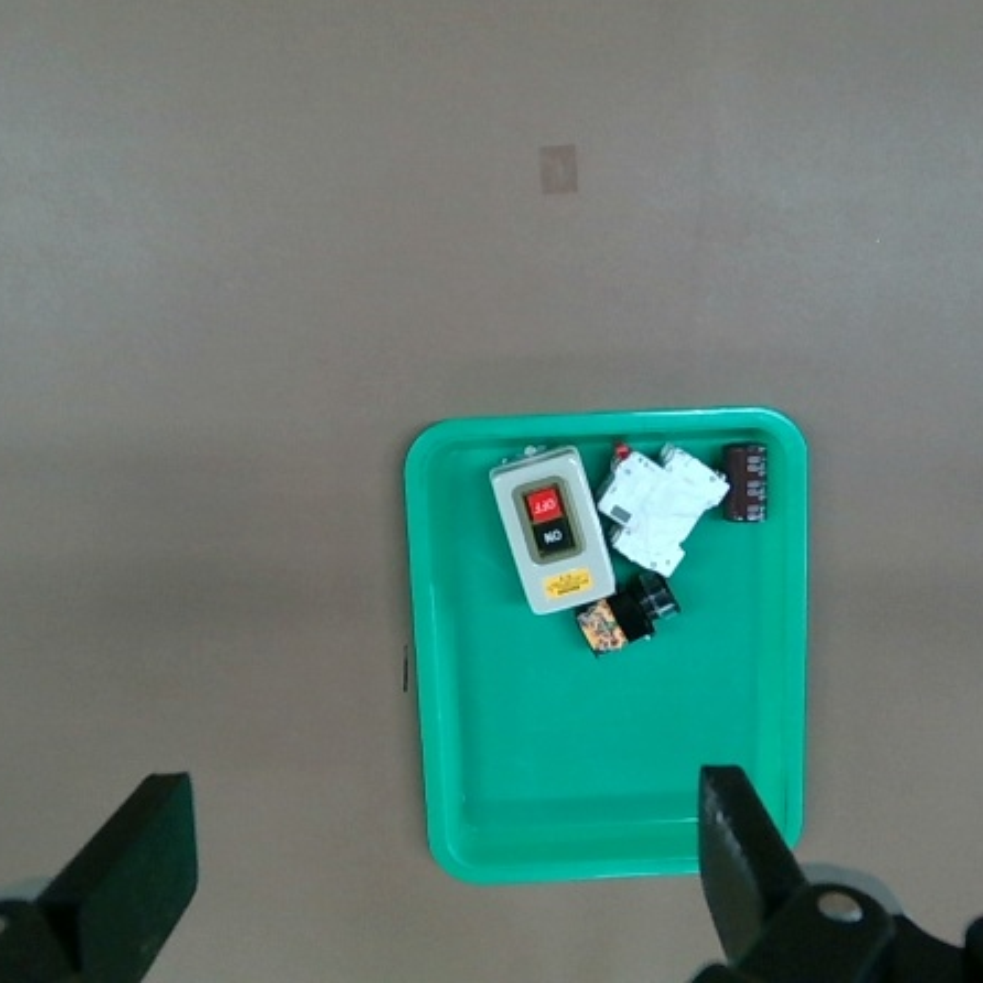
Would a 10 cm slot accommodate the green tray located at <565, 752> widthwise? (yes/no)
Answer:
No.
how far away is the green tray located at <565, 752> from the camera in this shot
In centimetres, please. Roughly is fine.
Answer:
62
